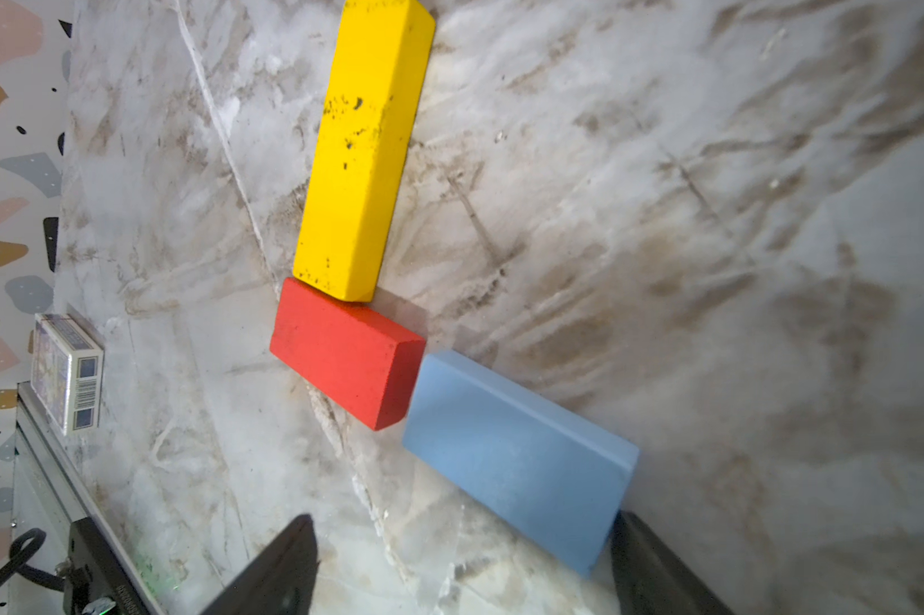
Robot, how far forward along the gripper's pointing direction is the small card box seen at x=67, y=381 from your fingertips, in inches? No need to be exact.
Around 6 in forward.
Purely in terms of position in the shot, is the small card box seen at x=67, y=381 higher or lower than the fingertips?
In the shot, the small card box seen at x=67, y=381 appears higher than the fingertips.
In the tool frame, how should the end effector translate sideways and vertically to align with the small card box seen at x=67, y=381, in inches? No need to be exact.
Go 11 in to the left and 3 in down.
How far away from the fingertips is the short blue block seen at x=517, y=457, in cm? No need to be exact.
2 cm, roughly.
